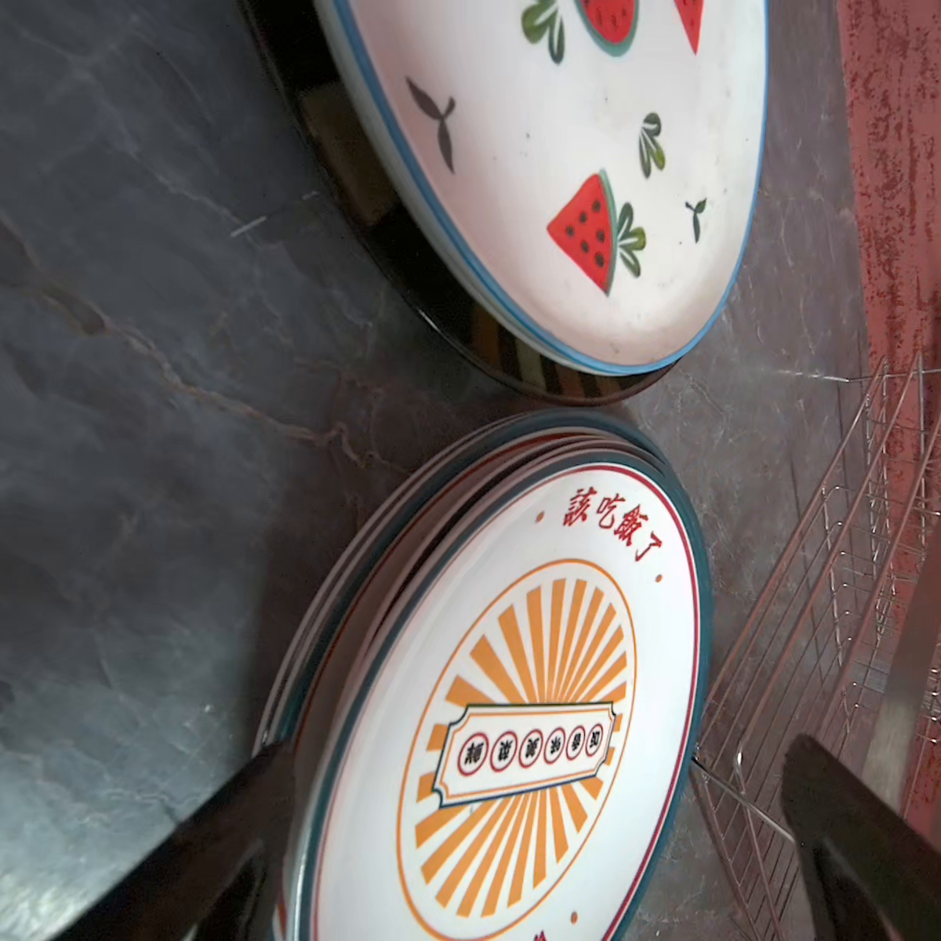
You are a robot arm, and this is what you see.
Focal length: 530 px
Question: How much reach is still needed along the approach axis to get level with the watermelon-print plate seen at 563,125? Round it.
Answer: It's 12 centimeters.

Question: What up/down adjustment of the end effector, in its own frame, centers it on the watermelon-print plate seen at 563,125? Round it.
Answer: The gripper should go 10 centimeters up.

